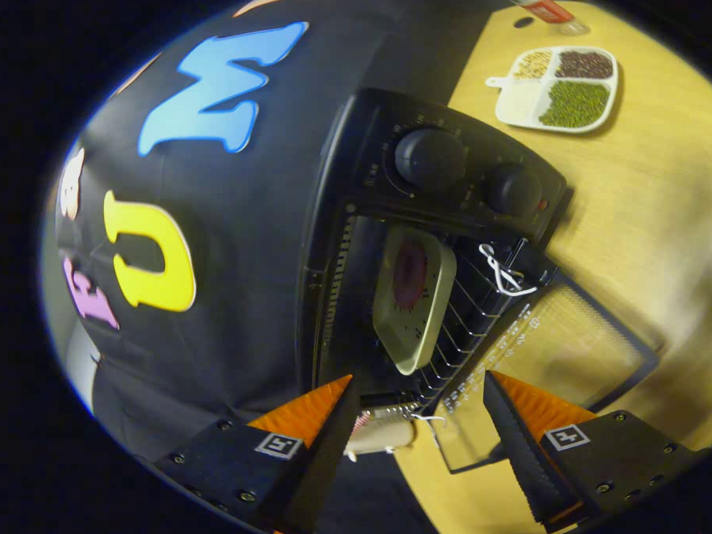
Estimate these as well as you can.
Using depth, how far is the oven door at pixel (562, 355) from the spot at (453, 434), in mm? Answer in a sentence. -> The distance separating the oven door at pixel (562, 355) and the spot at (453, 434) is roughly 218 mm.
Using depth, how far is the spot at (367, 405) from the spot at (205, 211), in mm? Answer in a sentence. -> The distance separating the spot at (367, 405) and the spot at (205, 211) is roughly 464 mm.
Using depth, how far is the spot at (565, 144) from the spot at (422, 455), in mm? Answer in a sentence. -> The distance separating the spot at (565, 144) and the spot at (422, 455) is roughly 561 mm.
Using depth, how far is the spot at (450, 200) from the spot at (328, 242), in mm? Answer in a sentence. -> The distance separating the spot at (450, 200) and the spot at (328, 242) is roughly 76 mm.
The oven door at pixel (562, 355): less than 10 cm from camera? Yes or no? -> No.
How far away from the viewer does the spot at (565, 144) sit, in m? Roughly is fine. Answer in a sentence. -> The spot at (565, 144) is at a depth of 0.14 m.
